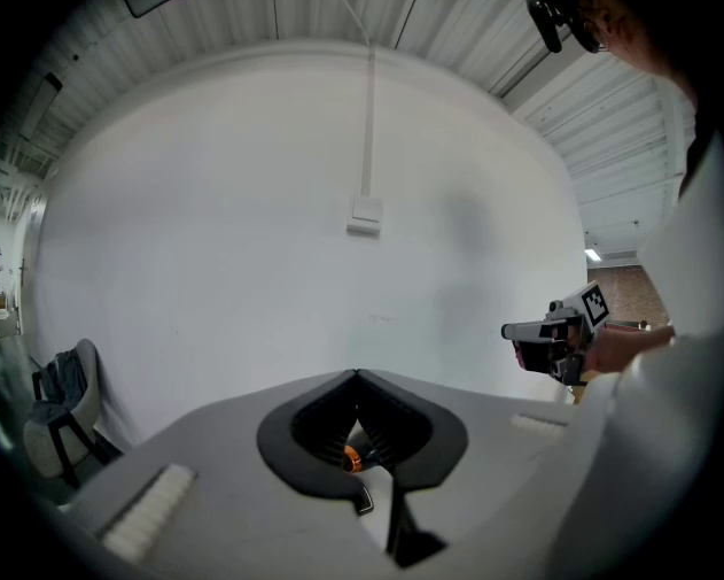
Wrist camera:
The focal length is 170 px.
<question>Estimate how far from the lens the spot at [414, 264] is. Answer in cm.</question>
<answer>47.6 cm</answer>
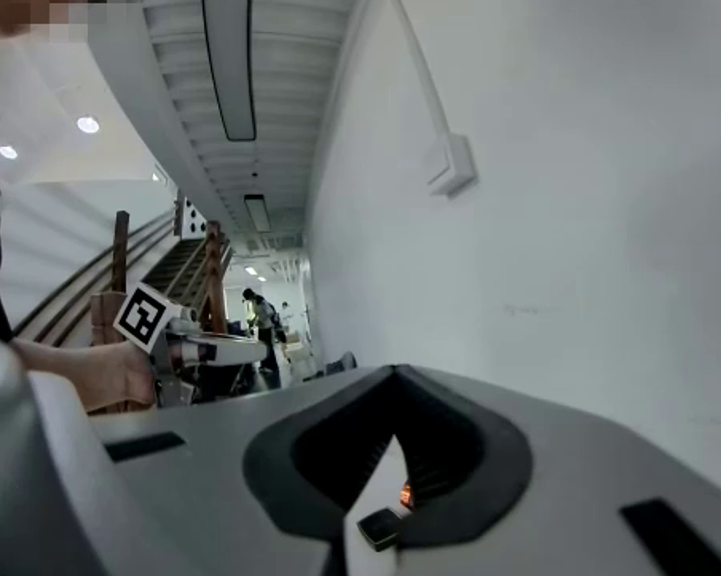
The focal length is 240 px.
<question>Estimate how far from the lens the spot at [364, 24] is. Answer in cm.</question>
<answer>65.0 cm</answer>
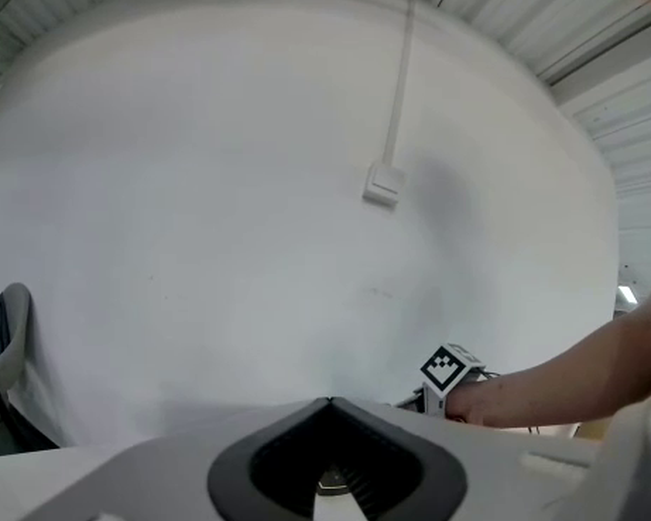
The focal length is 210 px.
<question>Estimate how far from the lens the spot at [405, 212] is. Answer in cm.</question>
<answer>55.0 cm</answer>
